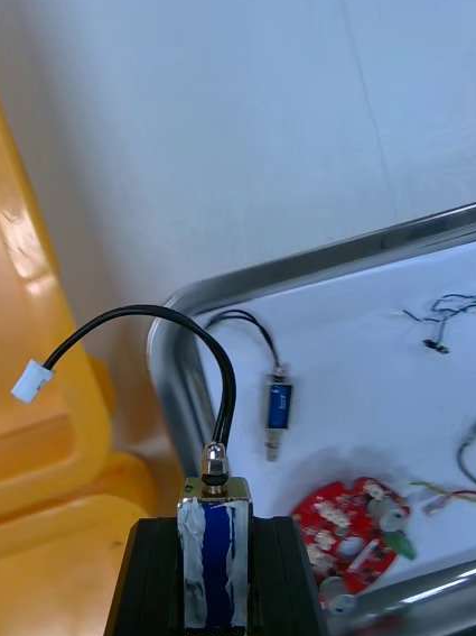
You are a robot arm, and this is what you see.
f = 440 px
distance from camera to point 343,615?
About 289mm from the camera.
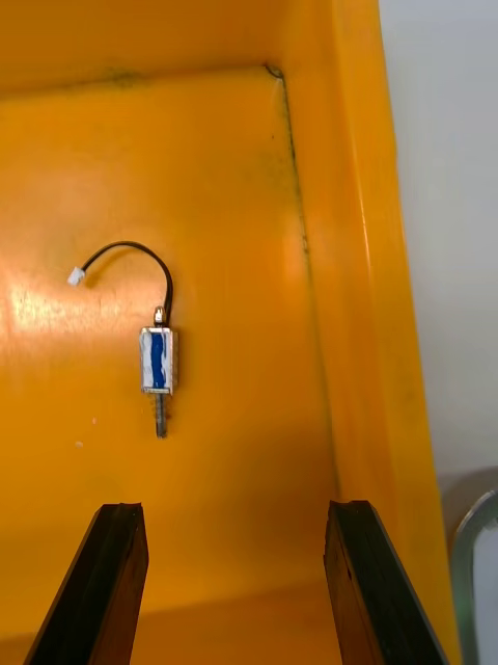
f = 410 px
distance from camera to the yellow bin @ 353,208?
About 146mm from the camera.
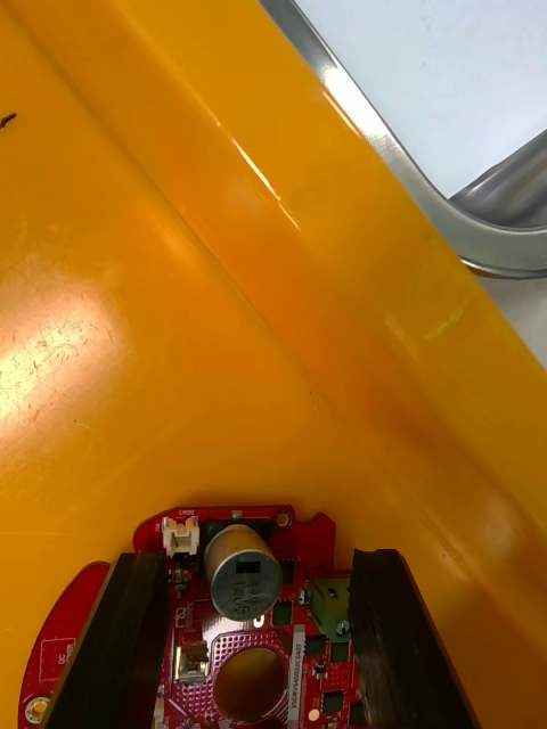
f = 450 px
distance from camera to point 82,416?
About 118mm from the camera.
